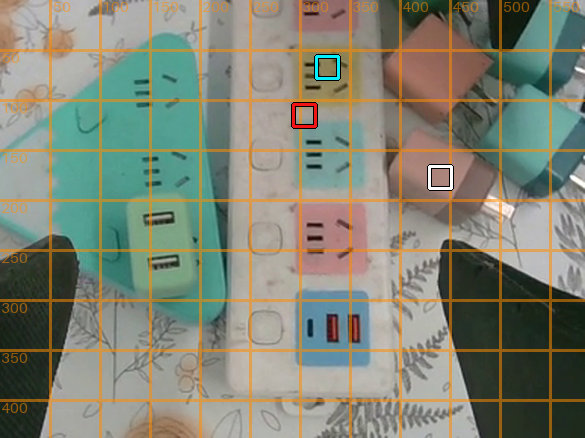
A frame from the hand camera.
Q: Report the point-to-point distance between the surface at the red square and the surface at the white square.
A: 2.9 in
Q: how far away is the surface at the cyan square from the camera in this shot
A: 11.9 in
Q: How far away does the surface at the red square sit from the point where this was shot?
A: 11.7 in
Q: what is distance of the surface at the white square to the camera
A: 11.2 in
